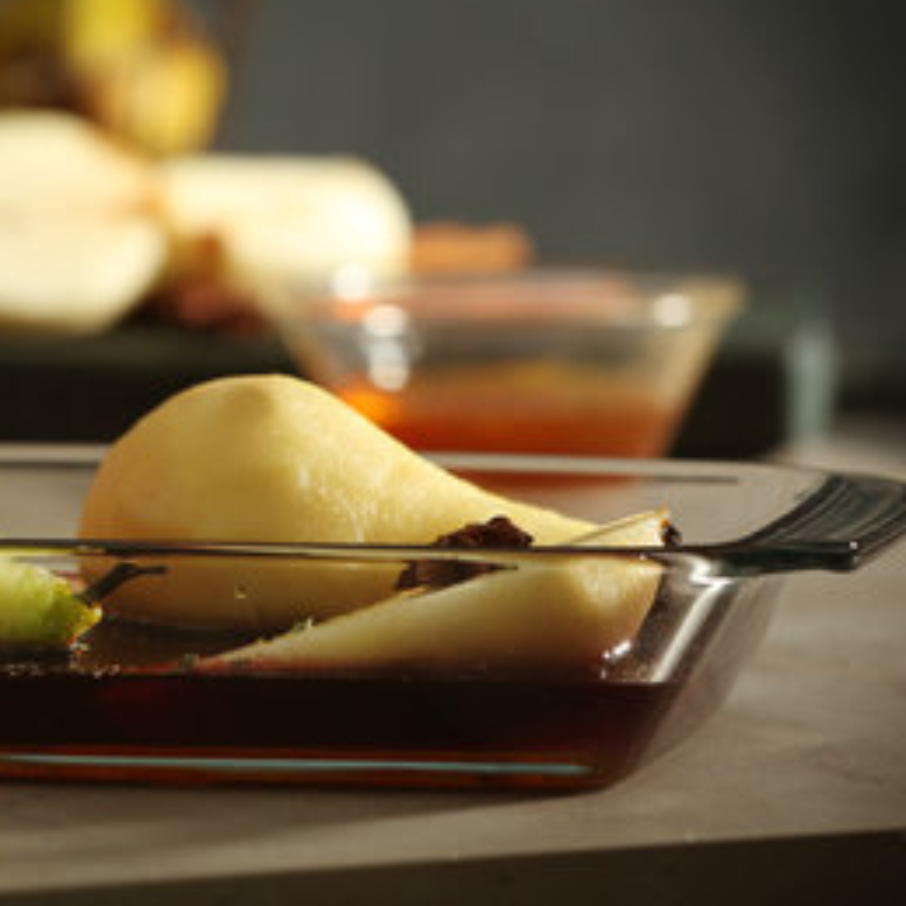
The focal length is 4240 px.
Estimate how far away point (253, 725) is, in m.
0.74
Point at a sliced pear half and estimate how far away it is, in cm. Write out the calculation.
Position in the image: (491, 613)
Opposite edges: (208, 662), (659, 578)
Apparent span = sqrt((659 - 208)**2 + (662 - 578)**2) = 459 px
True span ~ 7.9 cm
Depth = focal length * true span / apparent span = 4240 * 7.9 / 459 = 73.0 cm
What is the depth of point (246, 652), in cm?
73.2
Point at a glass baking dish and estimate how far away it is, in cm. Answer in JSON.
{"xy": [145, 655], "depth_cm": 73.8}
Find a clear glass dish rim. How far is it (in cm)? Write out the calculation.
Position in the image: (617, 313)
Opposite edges: (285, 299), (746, 295)
Apparent span = sqrt((746 - 285)**2 + (299 - 295)**2) = 461 px
True span ~ 12.6 cm
Depth = focal length * true span / apparent span = 4240 * 12.6 / 461 = 115.9 cm
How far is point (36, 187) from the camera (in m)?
1.30
